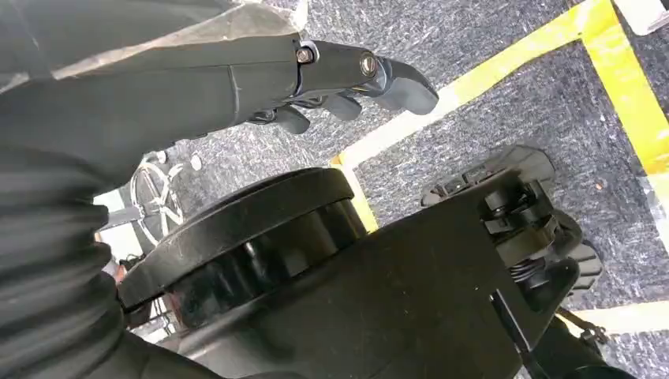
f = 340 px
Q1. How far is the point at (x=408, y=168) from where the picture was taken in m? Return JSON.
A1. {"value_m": 0.704}

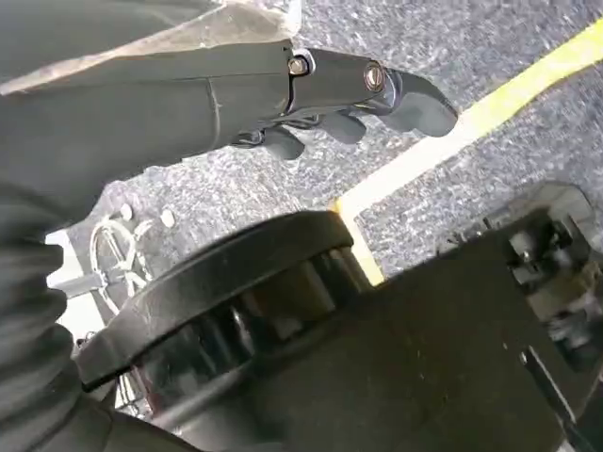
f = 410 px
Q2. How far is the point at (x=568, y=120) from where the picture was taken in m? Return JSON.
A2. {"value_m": 0.519}

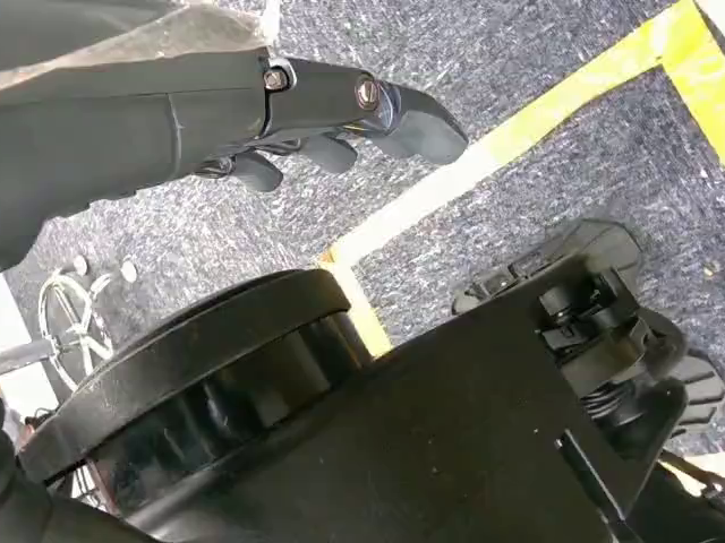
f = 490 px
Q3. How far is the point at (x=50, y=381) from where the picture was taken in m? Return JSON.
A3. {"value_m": 1.433}

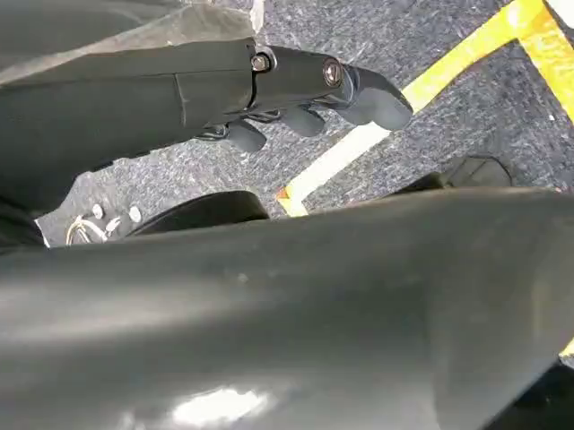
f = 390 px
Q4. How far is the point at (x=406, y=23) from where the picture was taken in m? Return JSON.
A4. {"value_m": 0.614}

